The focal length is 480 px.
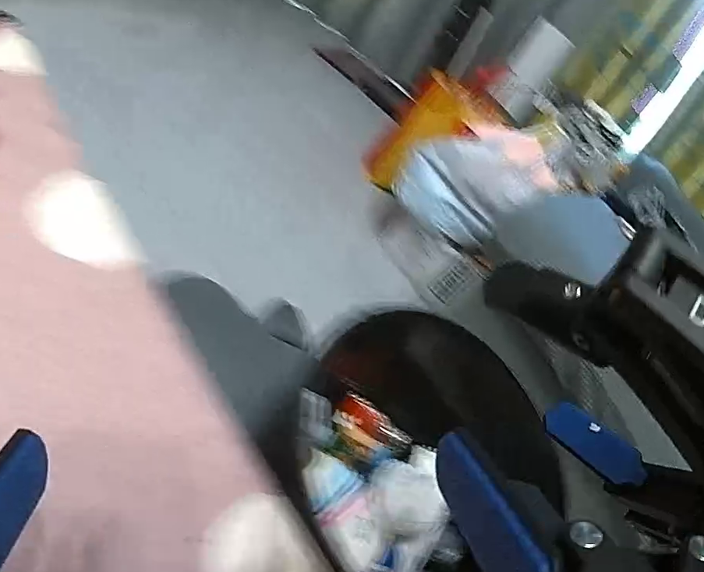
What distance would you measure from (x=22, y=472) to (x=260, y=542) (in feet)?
0.409

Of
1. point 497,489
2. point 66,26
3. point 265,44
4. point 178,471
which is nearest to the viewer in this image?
point 497,489

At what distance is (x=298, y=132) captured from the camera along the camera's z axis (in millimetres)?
1310

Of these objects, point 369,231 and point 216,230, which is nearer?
point 216,230

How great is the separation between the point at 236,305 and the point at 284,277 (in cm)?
42.9

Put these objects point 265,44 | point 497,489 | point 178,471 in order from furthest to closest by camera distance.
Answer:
point 265,44 → point 178,471 → point 497,489

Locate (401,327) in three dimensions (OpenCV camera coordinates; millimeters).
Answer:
(35, 29, 335)

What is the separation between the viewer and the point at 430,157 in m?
0.993

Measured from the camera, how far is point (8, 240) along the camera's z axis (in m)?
0.195

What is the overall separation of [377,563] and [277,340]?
0.246 metres

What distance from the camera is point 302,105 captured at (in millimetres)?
1436

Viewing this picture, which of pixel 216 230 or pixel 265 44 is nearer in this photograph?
pixel 216 230

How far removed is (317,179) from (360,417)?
2.944 feet

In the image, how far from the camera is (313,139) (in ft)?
4.335

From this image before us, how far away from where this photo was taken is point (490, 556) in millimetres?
87

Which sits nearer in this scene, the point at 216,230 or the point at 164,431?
the point at 164,431

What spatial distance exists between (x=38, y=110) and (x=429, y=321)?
0.312 meters

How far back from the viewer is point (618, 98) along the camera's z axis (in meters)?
1.505

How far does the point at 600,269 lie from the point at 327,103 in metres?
1.117

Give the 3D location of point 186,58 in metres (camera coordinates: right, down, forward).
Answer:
(-0.471, -0.703, 1.285)

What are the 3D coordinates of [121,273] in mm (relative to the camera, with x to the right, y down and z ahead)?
(-117, -7, 224)

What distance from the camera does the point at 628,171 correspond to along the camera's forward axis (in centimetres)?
118.0

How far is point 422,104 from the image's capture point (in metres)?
1.183
